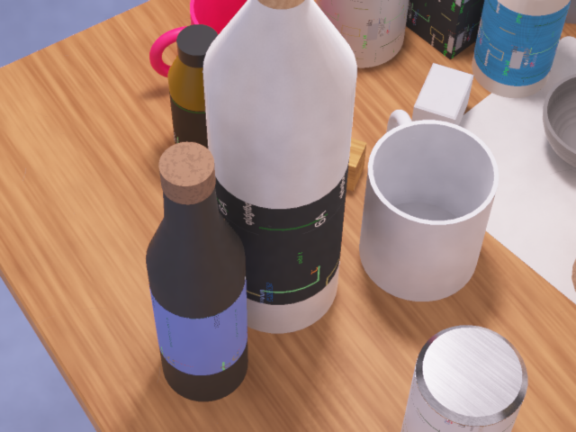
Input: How far away does the bottle @ x=197, y=281 sit from the point where this was shot? Answer in cm.
Output: 69.7
Input: What distance is the mug @ x=427, y=189 from the camera at? Answer in cm.
Output: 89.5
Input: Which lies at a shorter distance from the camera: the block @ x=443, y=95 or the spot at x=25, y=332?
Output: block @ x=443, y=95
Input: At what distance from the camera does the spot at x=81, y=313 appear? Answer in cm.
Output: 85.6
Input: Report the depth value at the spot at x=494, y=84. Answer in cm.
Output: 96.9
Input: does the spot at x=319, y=254 exceed 60 centimetres in distance from the camera
(yes/no)
Output: Yes
